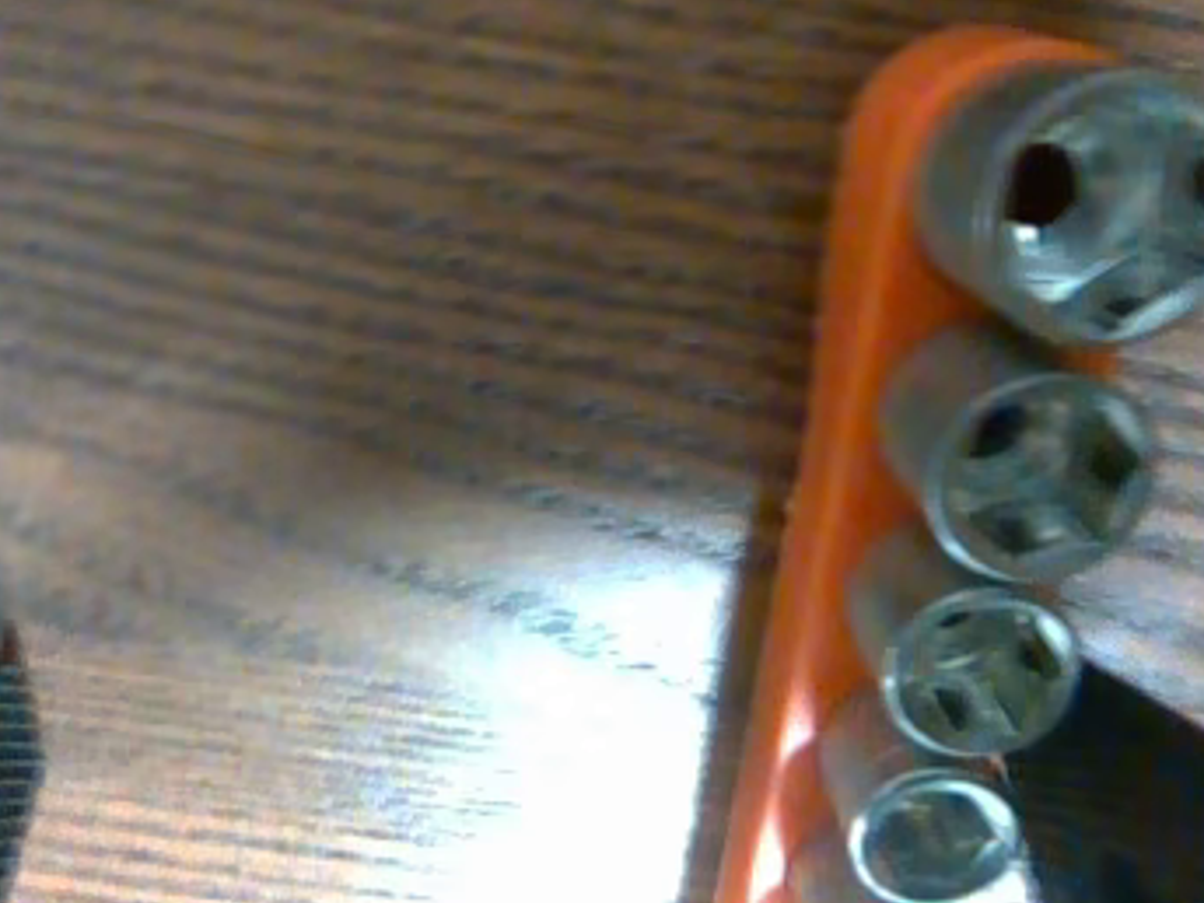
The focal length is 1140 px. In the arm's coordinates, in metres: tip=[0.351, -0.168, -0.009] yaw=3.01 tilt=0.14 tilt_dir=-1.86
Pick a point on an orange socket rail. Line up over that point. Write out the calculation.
Orange socket rail: pixel (890, 302)
Spot straight below the gripper: (508, 697)
Gap right in the picture ≈ 0.024 m
Gap up in the picture ≈ 0.039 m
Picture right, in the arm's axes = (cos(yaw), sin(yaw)) = (cos(3.01), sin(3.01)) = (-0.991, 0.131)
Picture up, in the arm's axes = (-sin(yaw), cos(yaw)) = (-0.131, -0.991)
Move = gap right · picture right + gap up · picture up = 0.024 · (-0.991, 0.131) + 0.039 · (-0.131, -0.991) = (-0.029, -0.036) m
Goal = tip + move = (0.351, -0.168) + (-0.029, -0.036) = (0.322, -0.204) m
Length of the move = √((-0.029)² + (-0.036)²) = 0.046 m
Lined up before the move (within 0.02 m)? 0.046 ≥ 0.02, so no
